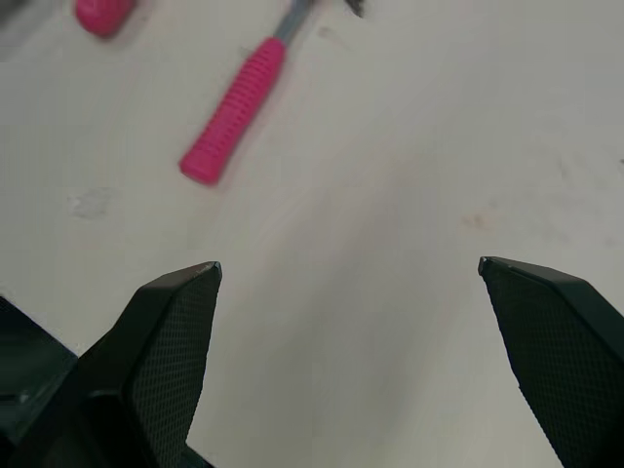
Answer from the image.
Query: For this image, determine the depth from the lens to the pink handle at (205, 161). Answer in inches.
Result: 8.7
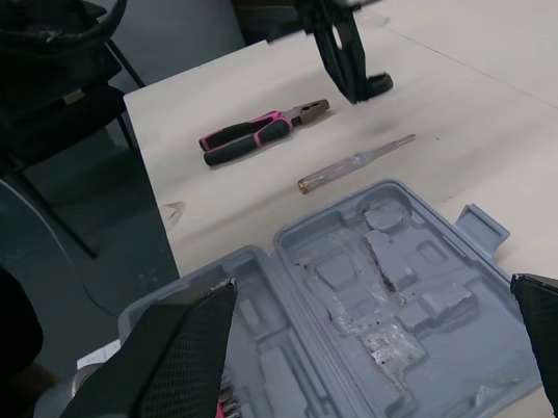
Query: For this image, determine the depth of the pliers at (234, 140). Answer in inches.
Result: 17.9
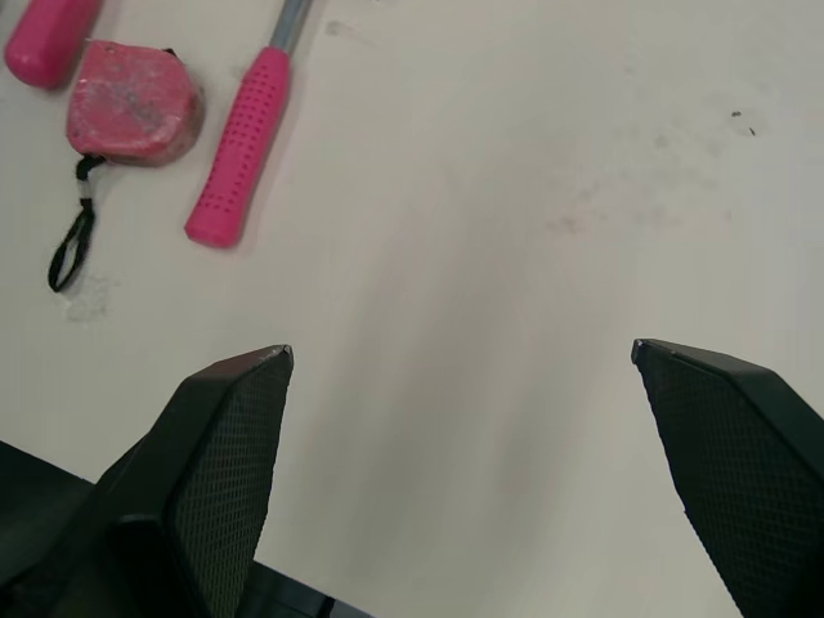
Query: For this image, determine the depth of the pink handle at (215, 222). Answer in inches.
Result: 9.0
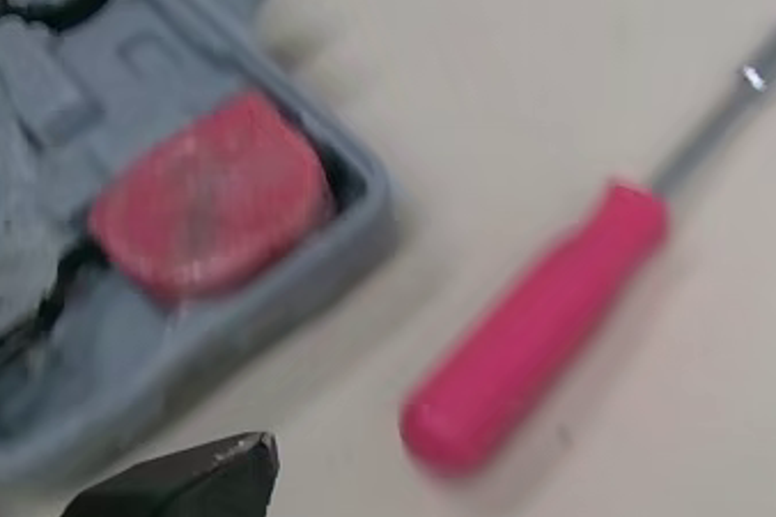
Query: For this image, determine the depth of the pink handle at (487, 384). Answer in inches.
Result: 7.8
